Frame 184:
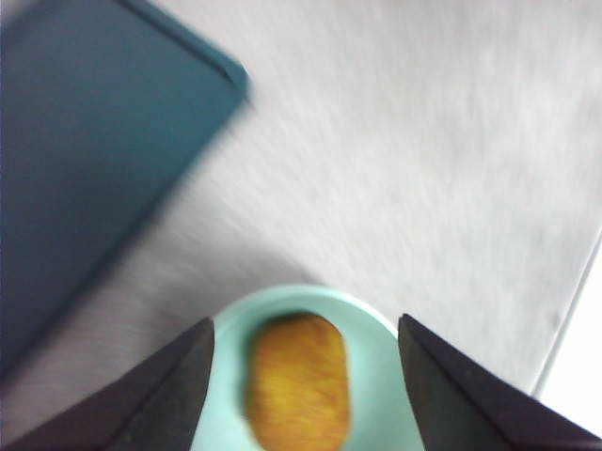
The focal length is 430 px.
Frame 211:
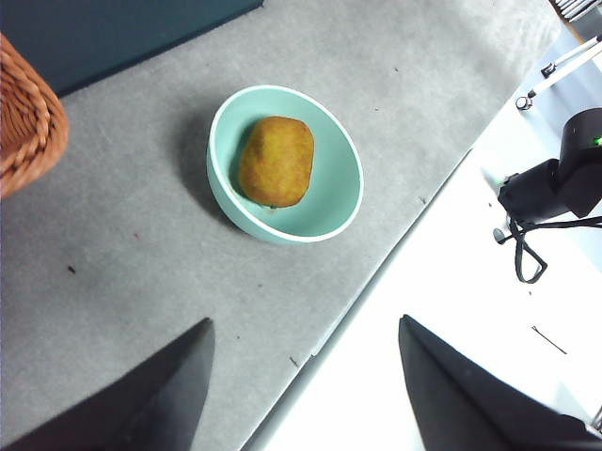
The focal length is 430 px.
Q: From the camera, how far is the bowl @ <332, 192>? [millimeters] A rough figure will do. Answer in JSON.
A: {"answer_mm": 338}
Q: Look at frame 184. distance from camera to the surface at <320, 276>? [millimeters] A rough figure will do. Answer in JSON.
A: {"answer_mm": 278}
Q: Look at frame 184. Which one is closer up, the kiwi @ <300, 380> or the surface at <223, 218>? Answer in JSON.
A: {"answer": "kiwi @ <300, 380>"}
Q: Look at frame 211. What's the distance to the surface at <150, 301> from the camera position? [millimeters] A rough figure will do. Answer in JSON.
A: {"answer_mm": 275}
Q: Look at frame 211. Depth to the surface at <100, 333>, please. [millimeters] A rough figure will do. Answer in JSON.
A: {"answer_mm": 255}
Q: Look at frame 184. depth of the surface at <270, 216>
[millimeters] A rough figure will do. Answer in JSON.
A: {"answer_mm": 285}
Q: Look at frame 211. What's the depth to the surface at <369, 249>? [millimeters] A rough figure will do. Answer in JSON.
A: {"answer_mm": 382}
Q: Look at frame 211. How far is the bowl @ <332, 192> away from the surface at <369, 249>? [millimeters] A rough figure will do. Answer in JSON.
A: {"answer_mm": 74}
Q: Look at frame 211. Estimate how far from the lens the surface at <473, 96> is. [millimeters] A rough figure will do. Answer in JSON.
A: {"answer_mm": 556}
